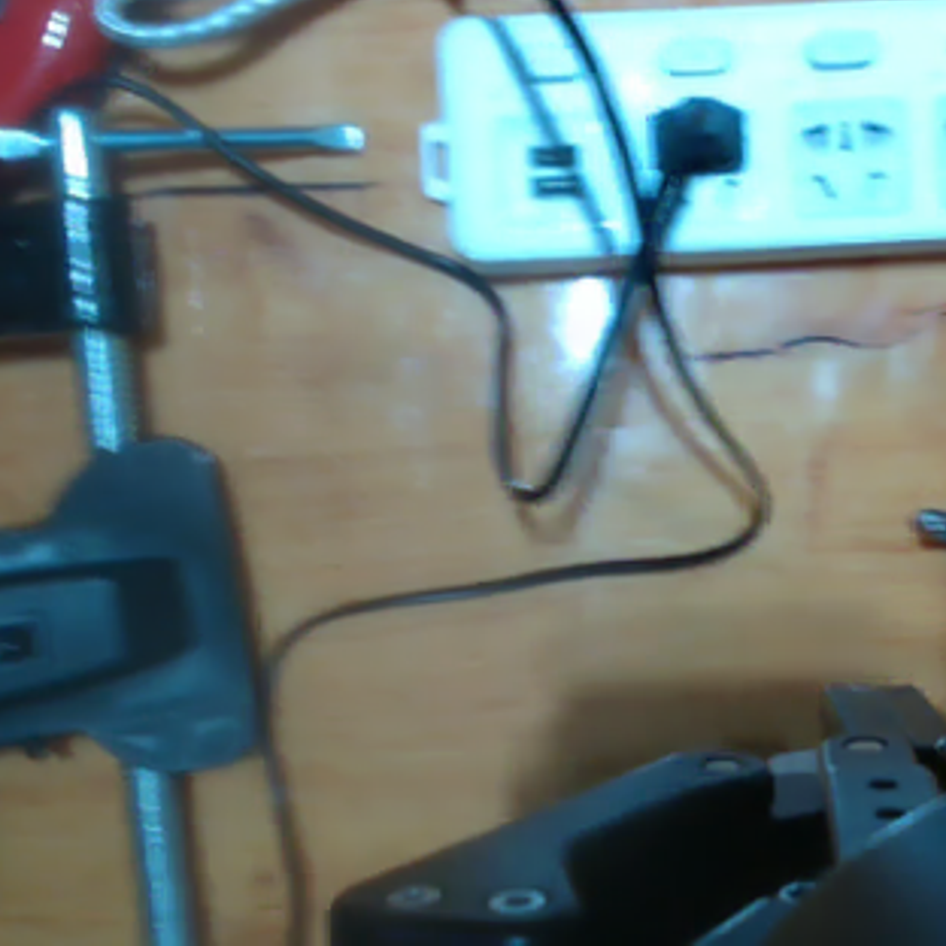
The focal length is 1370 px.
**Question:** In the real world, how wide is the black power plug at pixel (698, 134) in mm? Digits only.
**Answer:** 25

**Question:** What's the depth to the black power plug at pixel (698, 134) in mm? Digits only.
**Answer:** 379

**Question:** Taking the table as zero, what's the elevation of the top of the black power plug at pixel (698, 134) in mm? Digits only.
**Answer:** 45

